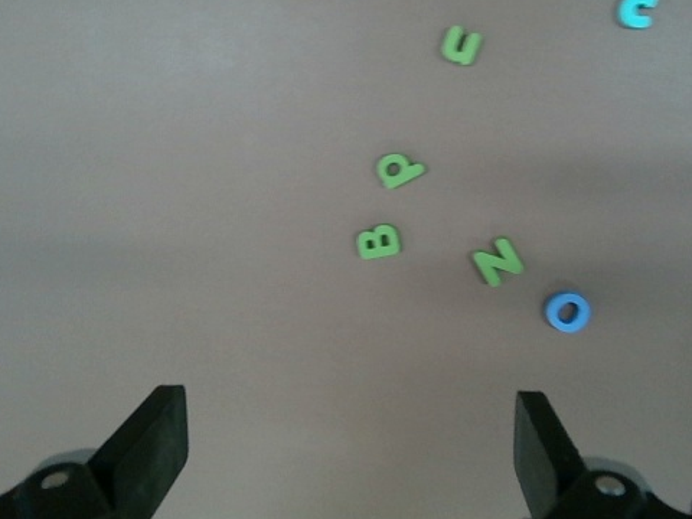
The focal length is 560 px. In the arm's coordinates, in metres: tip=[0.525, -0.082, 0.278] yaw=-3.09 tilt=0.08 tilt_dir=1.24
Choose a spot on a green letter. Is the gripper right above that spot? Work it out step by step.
Green letter: at (505, 261)
Going straight down, the gripper lands at: (383, 230)
Offset right in the picture ~ 0.096 m
Offset up in the picture ~ -0.027 m
Picture right, in the arm's axes = (cos(yaw), sin(yaw)) = (cos(-3.09), sin(-3.09)) = (-0.999, -0.052)
Picture up, in the arm's axes = (-sin(yaw), cos(yaw)) = (0.052, -0.999)
Move = offset right * picture right + offset up * picture up = 0.096 * (-0.999, -0.052) + (-0.027) * (0.052, -0.999) = (-0.097, 0.022) m
New position = tip + move = (0.525, -0.082) + (-0.097, 0.022) = (0.428, -0.060) m
Length of the move = sqrt((-0.097)**2 + 0.022**2) = 0.099 m
Lined up (within 0.02 m)? 0.099 >= 0.02, so no
